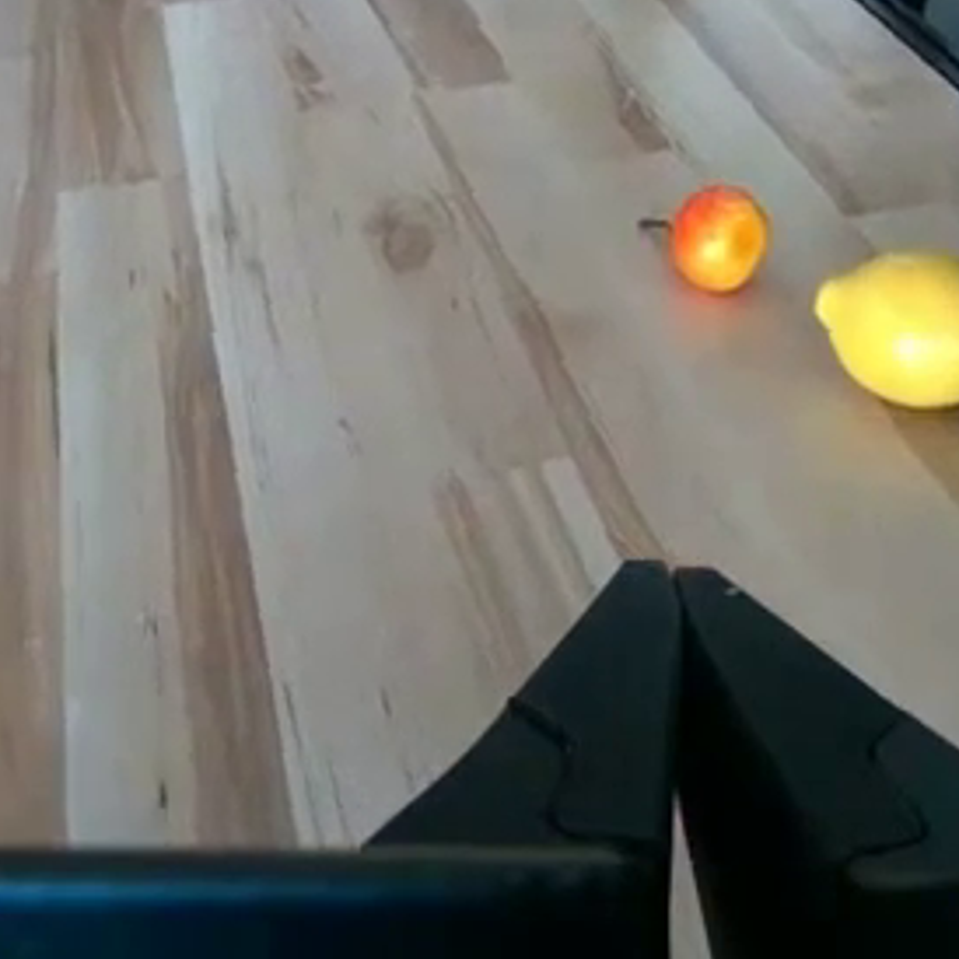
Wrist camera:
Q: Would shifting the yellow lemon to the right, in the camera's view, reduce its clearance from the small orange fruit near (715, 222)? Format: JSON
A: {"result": "no"}
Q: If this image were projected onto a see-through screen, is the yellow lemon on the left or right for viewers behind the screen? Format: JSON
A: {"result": "left"}
